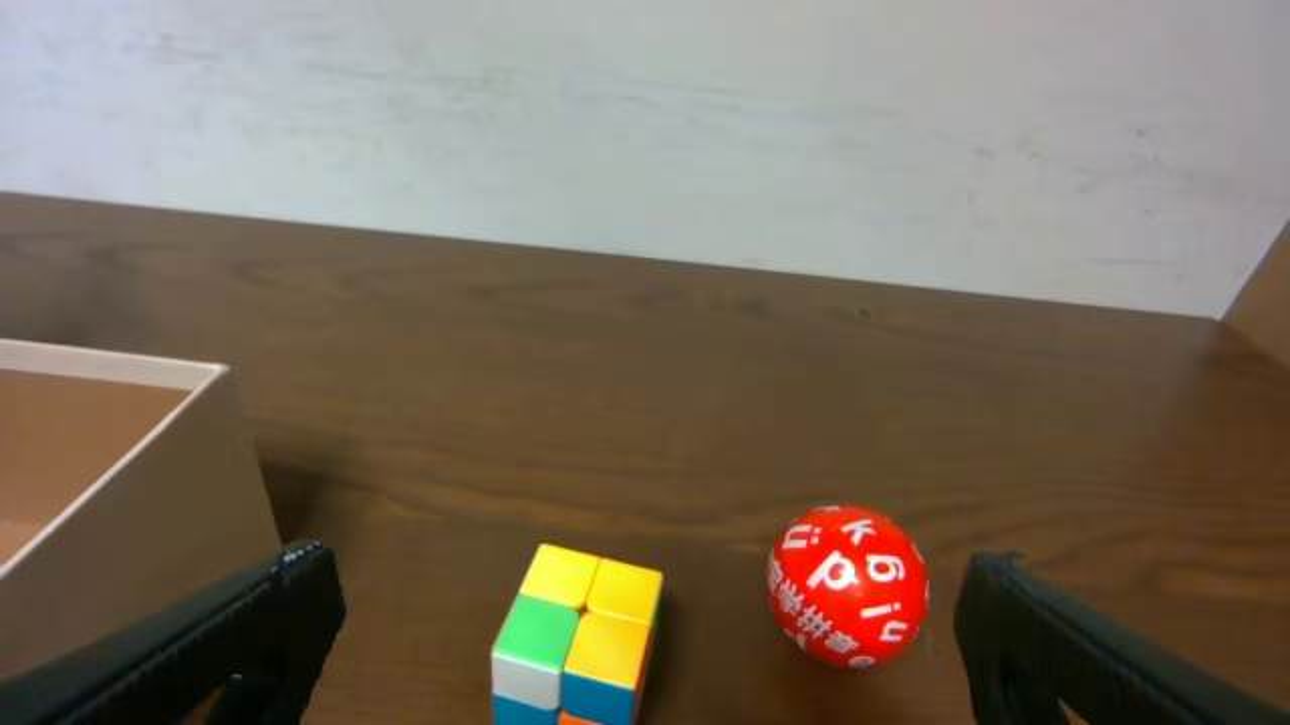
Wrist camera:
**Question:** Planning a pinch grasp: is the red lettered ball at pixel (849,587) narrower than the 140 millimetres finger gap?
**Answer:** Yes

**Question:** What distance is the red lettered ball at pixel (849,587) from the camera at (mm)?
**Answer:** 241 millimetres

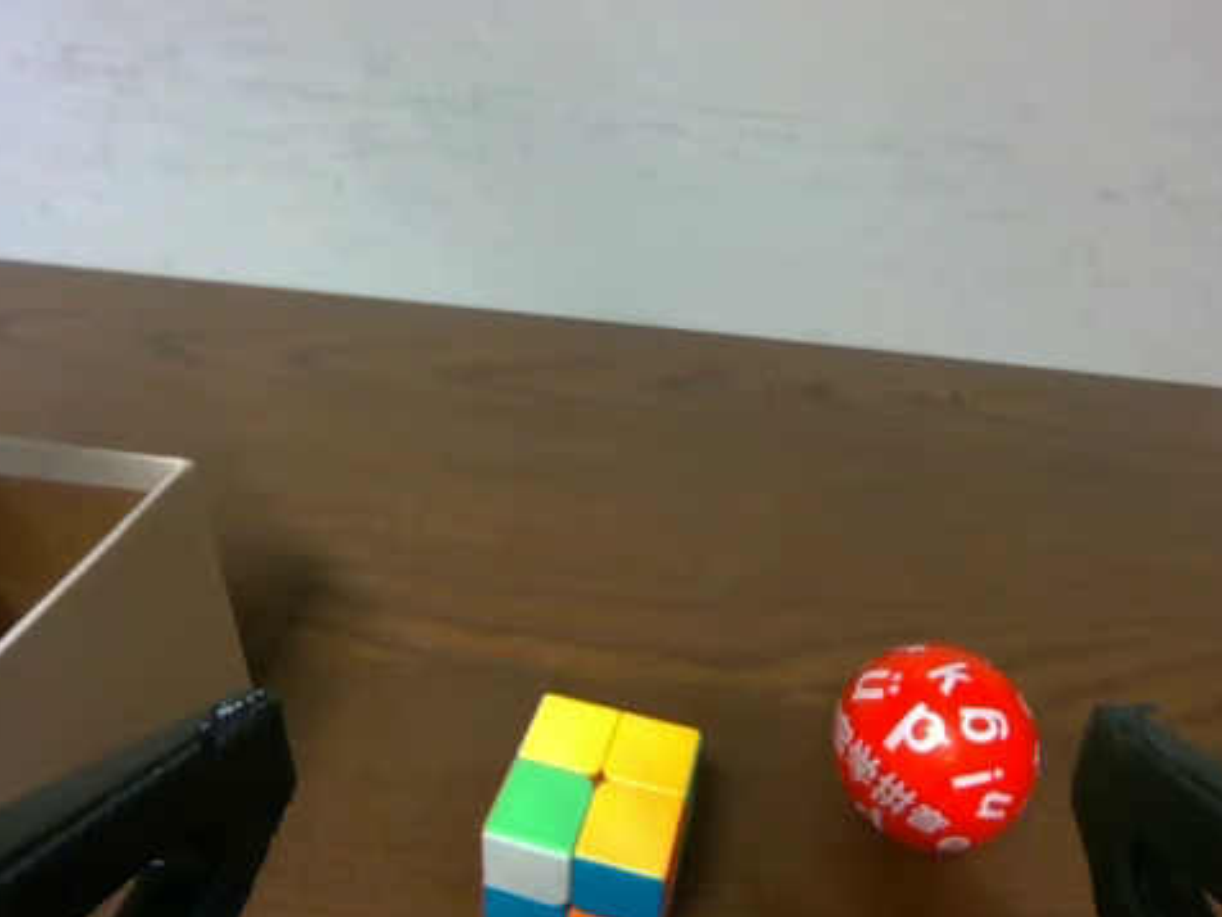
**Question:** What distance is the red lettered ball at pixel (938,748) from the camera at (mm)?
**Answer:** 241 millimetres

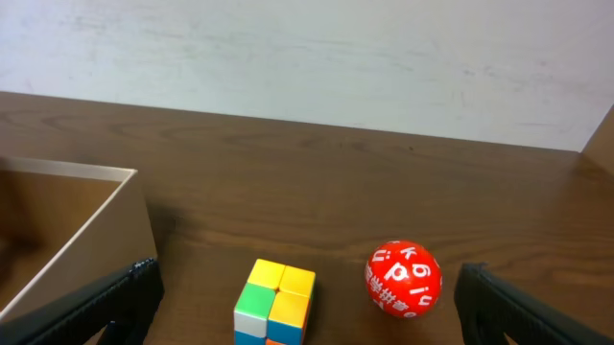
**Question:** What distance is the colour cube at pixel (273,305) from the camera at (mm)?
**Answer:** 216 millimetres

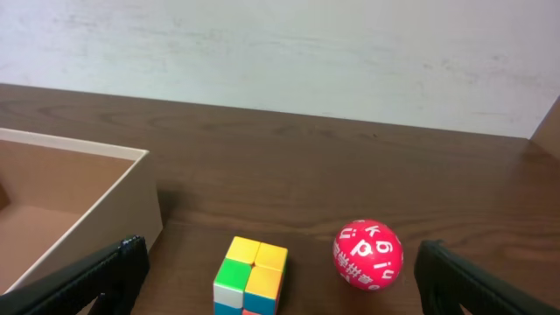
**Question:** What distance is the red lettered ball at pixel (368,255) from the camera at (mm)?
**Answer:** 241 millimetres

